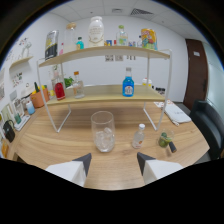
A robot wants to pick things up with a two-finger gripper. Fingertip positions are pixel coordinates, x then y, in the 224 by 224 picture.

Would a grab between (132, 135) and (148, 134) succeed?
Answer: Yes

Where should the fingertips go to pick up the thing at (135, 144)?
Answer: [[131, 134], [148, 132]]

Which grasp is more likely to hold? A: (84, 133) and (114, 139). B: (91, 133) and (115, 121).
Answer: B

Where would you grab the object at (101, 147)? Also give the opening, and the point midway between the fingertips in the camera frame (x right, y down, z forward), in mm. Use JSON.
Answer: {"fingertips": [[88, 127], [117, 124]], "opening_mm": 86, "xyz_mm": [-27, 39, 247]}

